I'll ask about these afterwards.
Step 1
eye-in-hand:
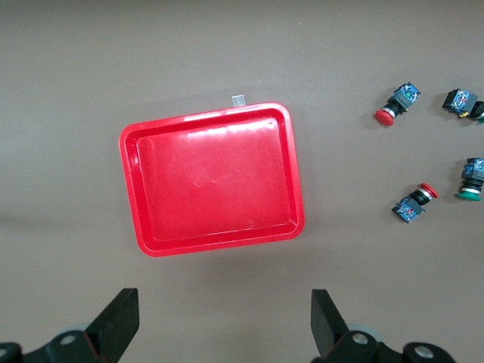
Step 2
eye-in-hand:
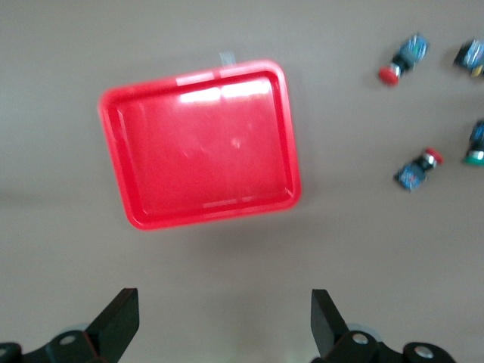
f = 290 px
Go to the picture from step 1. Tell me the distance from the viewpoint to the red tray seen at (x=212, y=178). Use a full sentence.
The range from the camera to the red tray seen at (x=212, y=178) is 590 millimeters.
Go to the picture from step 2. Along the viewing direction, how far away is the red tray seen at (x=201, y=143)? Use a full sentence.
From where the picture was taken, the red tray seen at (x=201, y=143) is about 549 millimeters away.
